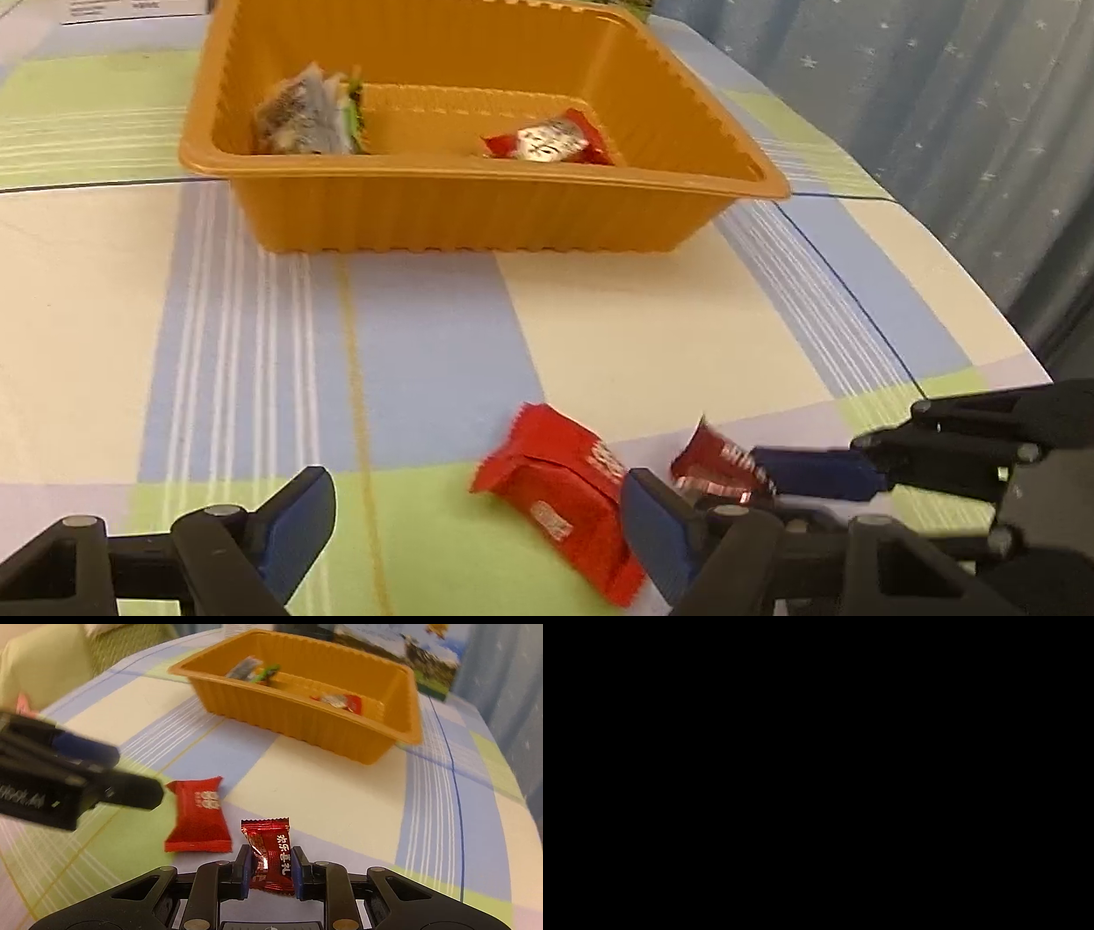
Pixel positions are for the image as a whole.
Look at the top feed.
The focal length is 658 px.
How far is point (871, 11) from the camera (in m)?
0.725
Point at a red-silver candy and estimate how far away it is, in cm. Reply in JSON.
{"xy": [545, 140], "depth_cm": 34.0}
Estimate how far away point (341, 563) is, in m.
0.187
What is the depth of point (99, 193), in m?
0.288
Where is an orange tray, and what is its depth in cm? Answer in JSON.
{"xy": [481, 217], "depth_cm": 28.2}
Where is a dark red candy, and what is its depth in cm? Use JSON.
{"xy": [706, 459], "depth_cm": 22.6}
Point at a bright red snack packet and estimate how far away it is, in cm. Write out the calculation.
Position in the image: (561, 499)
Edge pixels: (548, 539), (614, 457)
Span in pixels = √((614 - 548)² + (539 - 457)²) = 105 px
Physical span ≈ 3.4 cm
Distance = focal length · physical span / span in pixels = 658 · 3.4 / 105 = 21.3 cm
